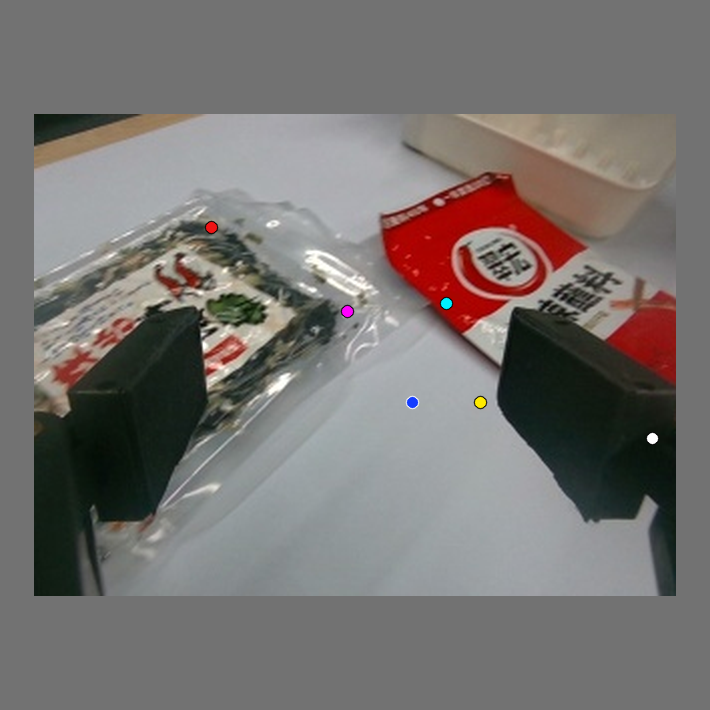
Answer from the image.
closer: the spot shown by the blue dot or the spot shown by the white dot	spot shown by the white dot
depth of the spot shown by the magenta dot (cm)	25.8
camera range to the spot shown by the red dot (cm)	29.3
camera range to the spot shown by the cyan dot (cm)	27.9
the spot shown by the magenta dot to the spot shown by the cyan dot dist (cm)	6.5
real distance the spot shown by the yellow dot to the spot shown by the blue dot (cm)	3.9
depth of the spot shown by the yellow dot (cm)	25.0
